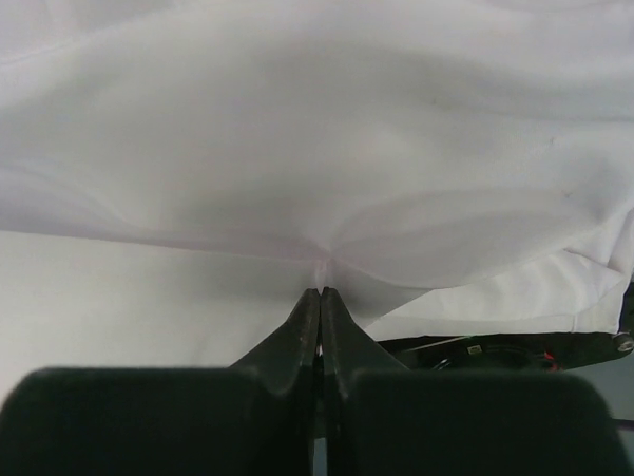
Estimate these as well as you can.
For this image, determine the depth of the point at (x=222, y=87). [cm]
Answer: 12.6cm.
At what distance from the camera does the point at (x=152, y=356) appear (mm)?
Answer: 177mm, roughly.
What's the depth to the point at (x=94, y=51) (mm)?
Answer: Its depth is about 119mm.
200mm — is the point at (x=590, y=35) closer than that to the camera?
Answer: yes
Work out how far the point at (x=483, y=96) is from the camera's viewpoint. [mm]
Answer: That's 135mm.
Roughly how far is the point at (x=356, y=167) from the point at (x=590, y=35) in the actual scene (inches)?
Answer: Around 3.3in, point to point.
